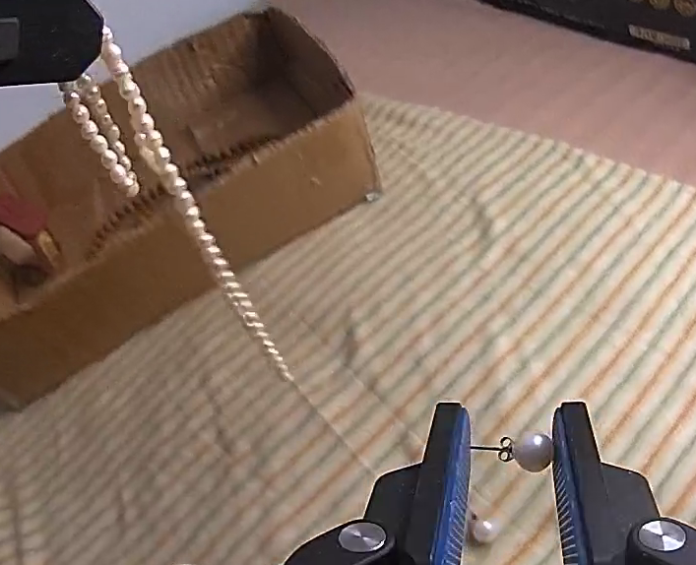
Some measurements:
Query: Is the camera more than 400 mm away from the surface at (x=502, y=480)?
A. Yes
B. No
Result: B
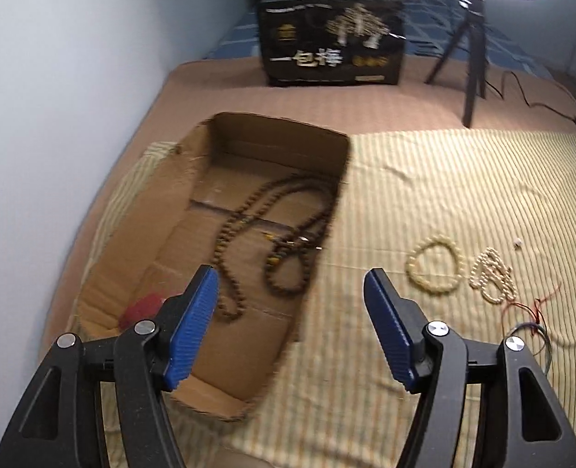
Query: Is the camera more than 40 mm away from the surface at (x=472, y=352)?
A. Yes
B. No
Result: A
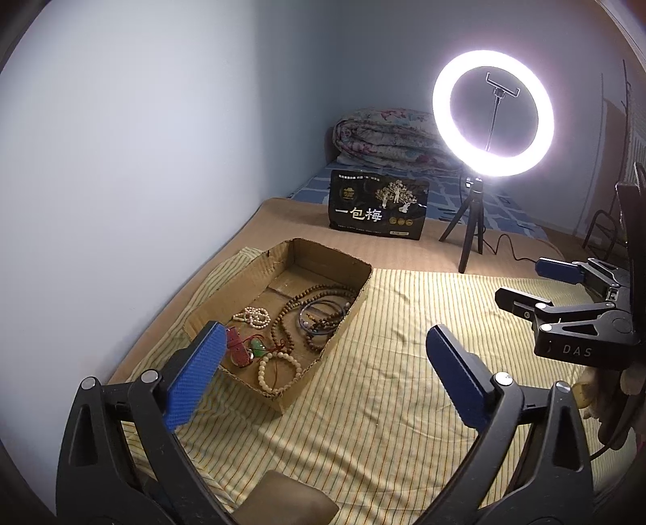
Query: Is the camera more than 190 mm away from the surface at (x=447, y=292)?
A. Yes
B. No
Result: A
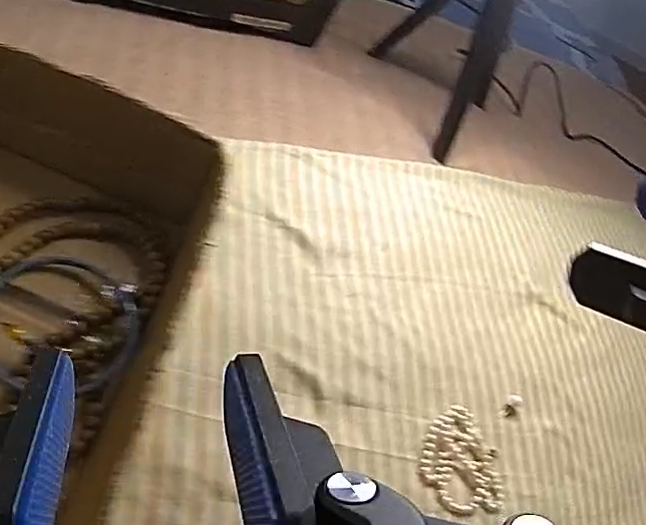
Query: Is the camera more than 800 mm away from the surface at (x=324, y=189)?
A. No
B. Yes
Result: A
